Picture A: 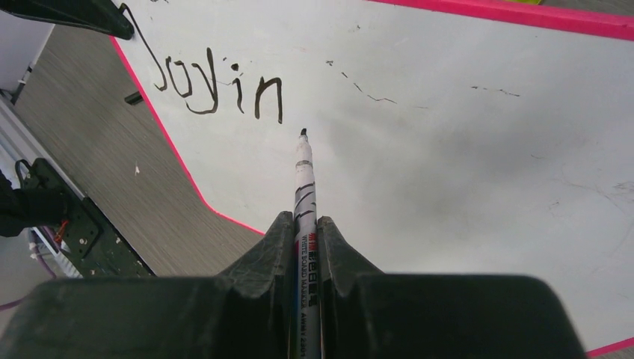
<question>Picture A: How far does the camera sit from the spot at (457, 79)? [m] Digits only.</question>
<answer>0.152</answer>
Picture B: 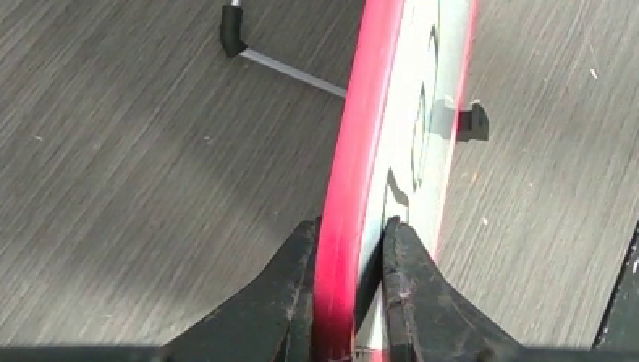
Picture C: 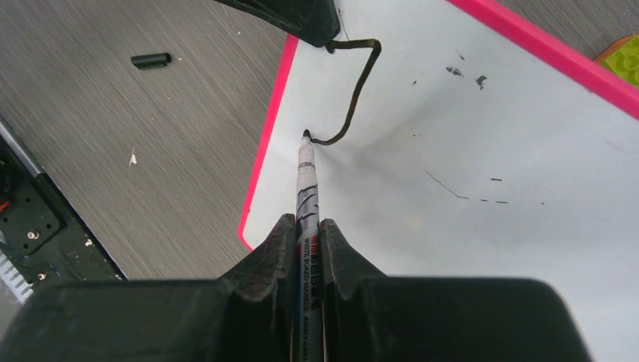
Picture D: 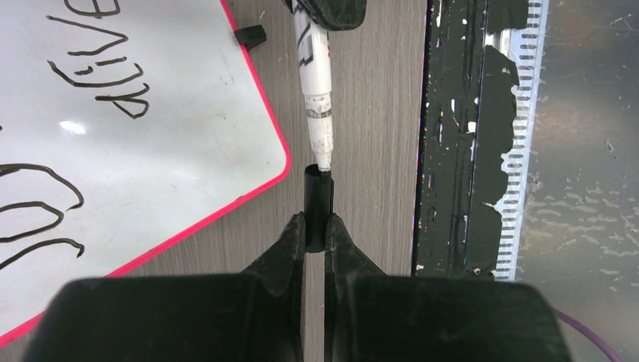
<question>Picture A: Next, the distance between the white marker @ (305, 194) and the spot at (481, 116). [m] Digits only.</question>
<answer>0.096</answer>
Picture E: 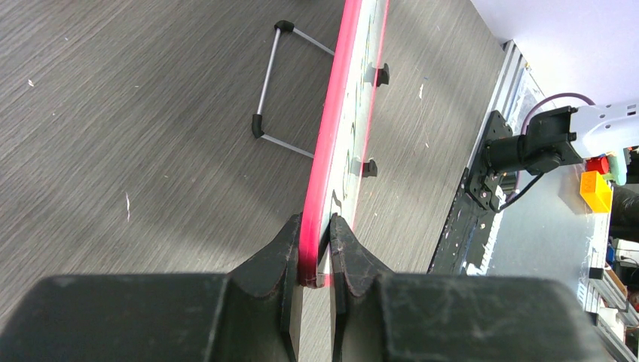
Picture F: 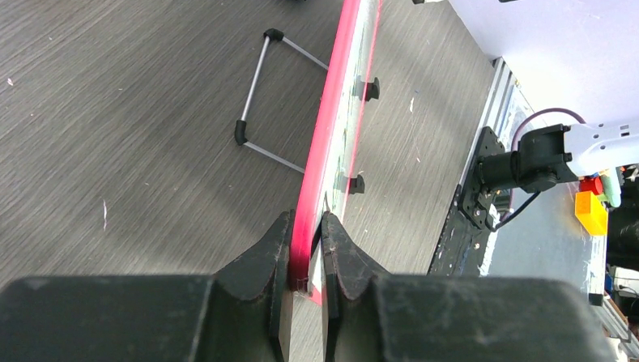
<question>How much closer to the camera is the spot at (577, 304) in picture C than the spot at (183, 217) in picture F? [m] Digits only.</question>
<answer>0.160</answer>
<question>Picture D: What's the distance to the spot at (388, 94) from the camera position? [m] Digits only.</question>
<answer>0.362</answer>
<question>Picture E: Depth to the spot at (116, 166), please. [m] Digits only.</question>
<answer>0.288</answer>
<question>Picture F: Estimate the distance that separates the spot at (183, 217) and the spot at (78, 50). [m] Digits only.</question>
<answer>0.170</answer>
